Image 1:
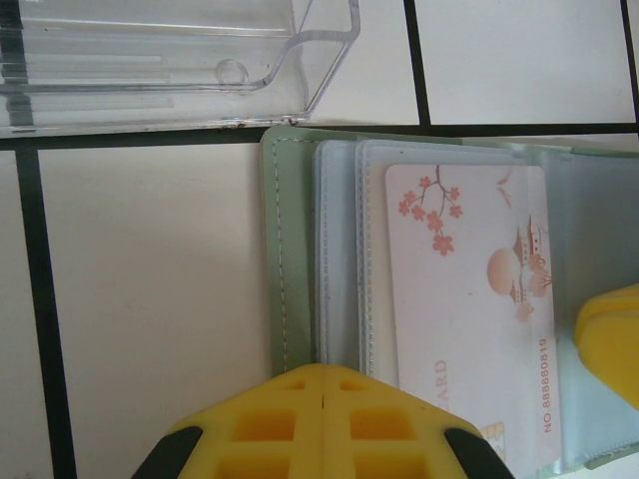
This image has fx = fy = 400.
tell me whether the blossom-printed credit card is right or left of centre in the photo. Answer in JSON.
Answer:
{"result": "right"}
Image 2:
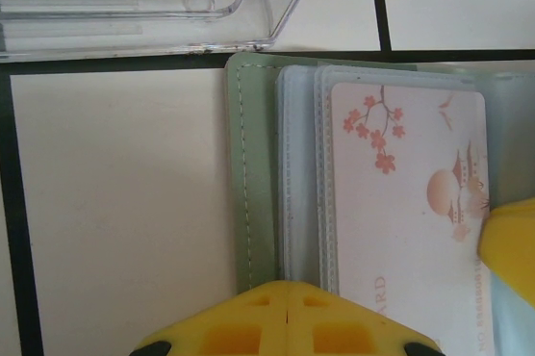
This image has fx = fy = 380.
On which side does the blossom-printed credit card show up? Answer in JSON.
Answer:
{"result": "right"}
